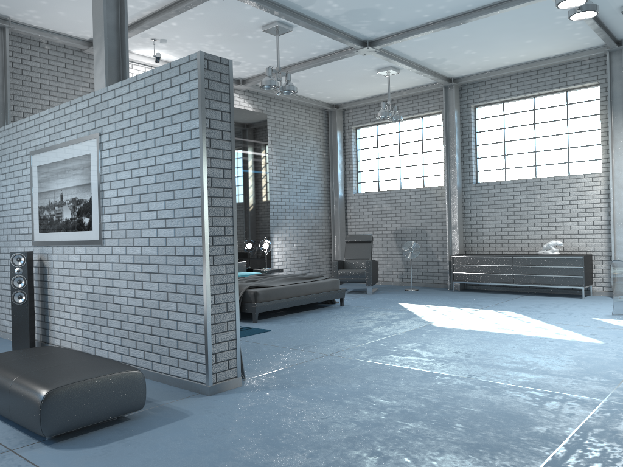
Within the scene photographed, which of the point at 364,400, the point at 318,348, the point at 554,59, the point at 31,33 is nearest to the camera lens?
the point at 364,400

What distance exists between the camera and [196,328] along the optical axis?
399cm

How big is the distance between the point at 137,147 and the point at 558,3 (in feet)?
12.7

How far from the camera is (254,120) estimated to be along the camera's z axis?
10269 mm

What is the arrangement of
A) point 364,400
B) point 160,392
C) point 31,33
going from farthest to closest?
point 31,33 > point 160,392 > point 364,400

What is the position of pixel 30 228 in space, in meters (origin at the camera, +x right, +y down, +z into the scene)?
(-3.06, -0.05, 5.87)

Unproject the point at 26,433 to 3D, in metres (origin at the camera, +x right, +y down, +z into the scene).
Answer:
(-1.71, 1.20, 3.24)

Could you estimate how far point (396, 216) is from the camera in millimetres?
11322

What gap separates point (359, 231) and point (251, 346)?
22.1ft

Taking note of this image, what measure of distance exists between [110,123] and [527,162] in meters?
7.57

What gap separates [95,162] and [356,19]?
4.13 meters

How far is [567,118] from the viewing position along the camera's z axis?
9.28 m

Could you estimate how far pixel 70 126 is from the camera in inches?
206

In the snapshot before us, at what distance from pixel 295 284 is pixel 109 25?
416cm

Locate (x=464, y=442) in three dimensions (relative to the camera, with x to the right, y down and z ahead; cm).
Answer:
(83, 114, 294)

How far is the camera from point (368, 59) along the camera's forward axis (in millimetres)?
8945

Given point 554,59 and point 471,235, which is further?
point 471,235

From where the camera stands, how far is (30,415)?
10.0 ft

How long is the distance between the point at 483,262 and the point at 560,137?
255 centimetres

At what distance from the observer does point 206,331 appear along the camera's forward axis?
3.91m

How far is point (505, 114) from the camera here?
9.97 metres

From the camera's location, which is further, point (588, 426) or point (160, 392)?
point (160, 392)

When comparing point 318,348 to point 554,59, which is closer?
point 318,348
